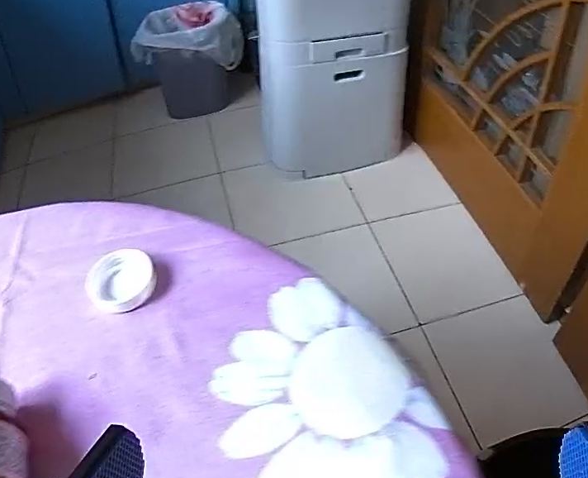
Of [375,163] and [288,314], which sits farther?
[375,163]

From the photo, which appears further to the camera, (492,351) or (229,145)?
(229,145)

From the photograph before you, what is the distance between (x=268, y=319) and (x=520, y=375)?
2.518ft

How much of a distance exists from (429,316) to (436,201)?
0.340 meters

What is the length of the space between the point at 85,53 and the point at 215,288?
4.900 ft

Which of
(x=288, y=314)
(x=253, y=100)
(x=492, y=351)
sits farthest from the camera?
(x=253, y=100)

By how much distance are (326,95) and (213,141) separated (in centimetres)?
41.9

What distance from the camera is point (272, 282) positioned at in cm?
29.0

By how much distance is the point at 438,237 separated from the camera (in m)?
1.118

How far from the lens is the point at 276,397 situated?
24.1 centimetres

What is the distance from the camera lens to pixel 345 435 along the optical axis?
22.4 cm

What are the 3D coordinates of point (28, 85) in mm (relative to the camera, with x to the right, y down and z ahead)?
(-892, -525, 1486)

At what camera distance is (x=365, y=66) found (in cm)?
110.8

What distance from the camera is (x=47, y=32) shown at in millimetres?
1386

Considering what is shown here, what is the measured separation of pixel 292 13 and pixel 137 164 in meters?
0.646

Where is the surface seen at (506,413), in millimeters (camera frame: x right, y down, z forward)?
(378, 310, 817)

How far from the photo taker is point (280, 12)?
3.213ft

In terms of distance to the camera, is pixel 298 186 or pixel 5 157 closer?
pixel 298 186

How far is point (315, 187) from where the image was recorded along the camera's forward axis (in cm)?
126.1

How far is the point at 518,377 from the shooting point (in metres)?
0.864

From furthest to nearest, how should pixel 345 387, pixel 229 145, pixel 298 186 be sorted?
pixel 229 145 → pixel 298 186 → pixel 345 387

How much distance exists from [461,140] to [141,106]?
1027mm

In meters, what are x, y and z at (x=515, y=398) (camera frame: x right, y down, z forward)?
(0.403, 0.287, 0.834)
